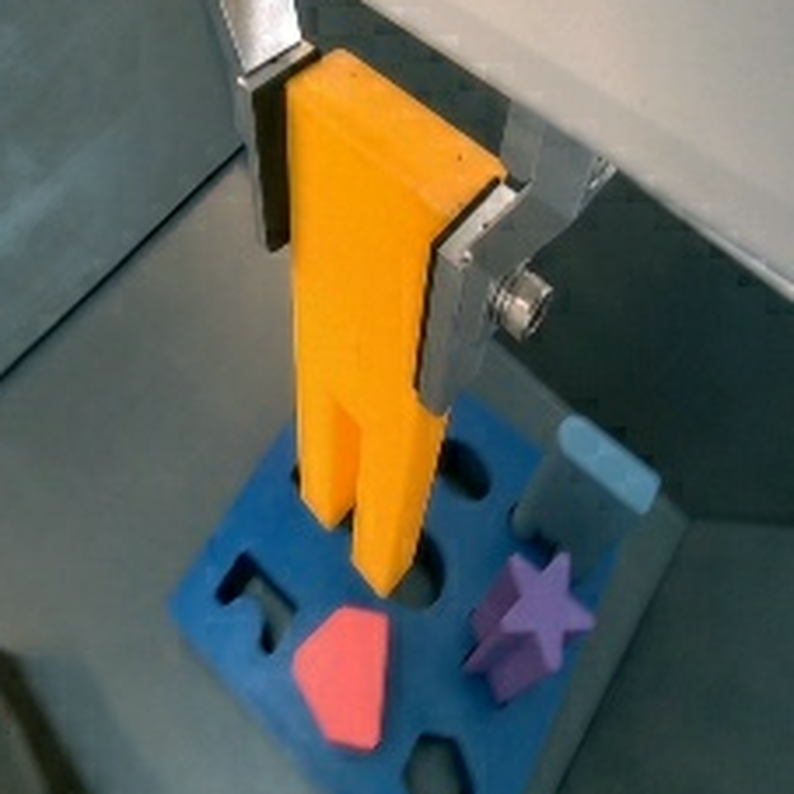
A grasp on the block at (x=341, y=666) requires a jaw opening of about 4.8 centimeters.
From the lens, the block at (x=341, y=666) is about 29.9 centimeters away.
